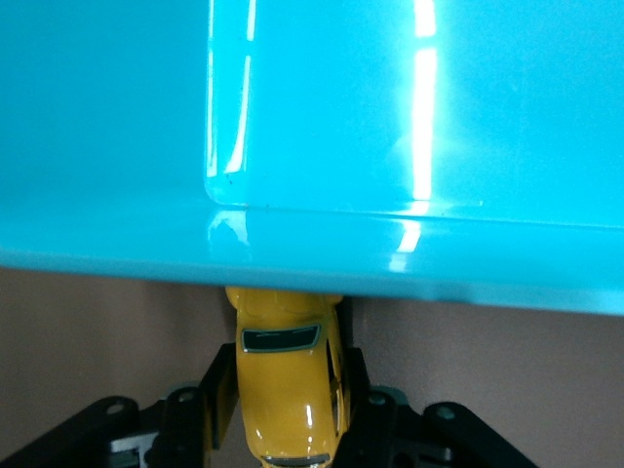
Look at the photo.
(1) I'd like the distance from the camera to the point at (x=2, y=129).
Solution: ~7.8 centimetres.
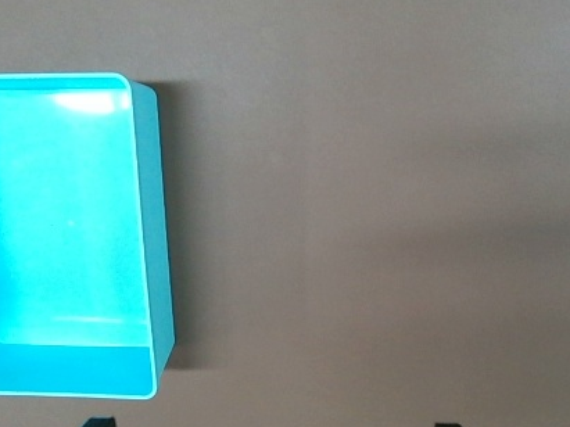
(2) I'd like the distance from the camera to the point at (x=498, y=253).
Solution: ~58.9 centimetres.
